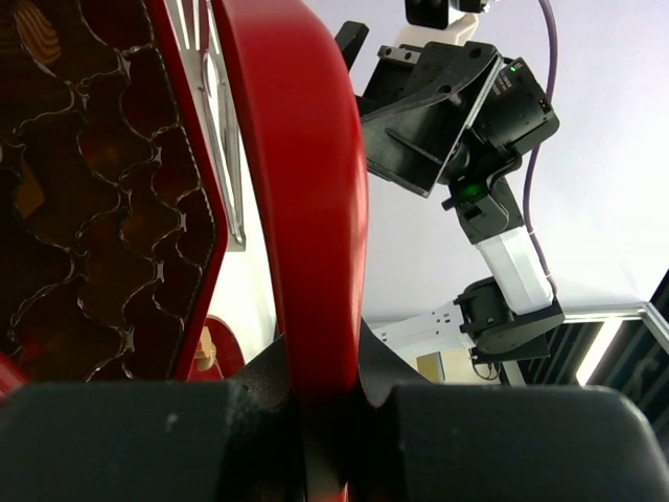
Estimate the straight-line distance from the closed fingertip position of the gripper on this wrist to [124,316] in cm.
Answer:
10.1

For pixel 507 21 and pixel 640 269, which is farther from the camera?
pixel 640 269

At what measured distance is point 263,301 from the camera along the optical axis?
65.9 centimetres

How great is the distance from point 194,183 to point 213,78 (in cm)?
21.7

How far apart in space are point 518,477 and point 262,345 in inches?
24.72

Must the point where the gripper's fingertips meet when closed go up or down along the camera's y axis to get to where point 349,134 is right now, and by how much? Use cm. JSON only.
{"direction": "up", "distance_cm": 3.4}

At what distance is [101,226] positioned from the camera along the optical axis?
18.8 cm

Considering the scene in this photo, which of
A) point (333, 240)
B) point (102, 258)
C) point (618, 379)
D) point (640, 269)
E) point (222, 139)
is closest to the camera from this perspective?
point (333, 240)

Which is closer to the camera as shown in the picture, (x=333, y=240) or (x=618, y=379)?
(x=333, y=240)

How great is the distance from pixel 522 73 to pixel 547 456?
356 millimetres

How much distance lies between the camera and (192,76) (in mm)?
362

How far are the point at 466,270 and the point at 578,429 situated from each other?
0.993m

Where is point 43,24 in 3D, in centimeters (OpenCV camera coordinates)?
(-11.7, -9.2, 16.3)

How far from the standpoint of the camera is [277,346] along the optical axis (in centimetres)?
9.5

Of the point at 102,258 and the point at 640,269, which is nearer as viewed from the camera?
the point at 102,258

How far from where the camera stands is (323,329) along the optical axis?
0.065m

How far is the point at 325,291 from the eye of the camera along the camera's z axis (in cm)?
6.1

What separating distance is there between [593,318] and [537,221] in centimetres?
38.5

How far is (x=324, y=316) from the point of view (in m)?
0.063

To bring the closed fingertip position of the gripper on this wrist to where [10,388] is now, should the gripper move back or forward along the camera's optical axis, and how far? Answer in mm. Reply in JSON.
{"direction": "back", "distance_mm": 44}

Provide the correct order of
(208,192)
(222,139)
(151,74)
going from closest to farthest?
(151,74) < (208,192) < (222,139)

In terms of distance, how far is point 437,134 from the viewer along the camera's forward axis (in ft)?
0.877

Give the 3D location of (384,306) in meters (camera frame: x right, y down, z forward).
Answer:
(0.125, 0.138, 1.060)

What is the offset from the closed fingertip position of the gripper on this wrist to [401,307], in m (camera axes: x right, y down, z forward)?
(0.174, 0.123, 0.912)

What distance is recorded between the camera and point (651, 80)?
2.282 feet

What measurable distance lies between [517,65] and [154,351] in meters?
0.331

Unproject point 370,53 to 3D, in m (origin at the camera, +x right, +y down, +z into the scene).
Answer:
(0.058, -0.329, 0.673)
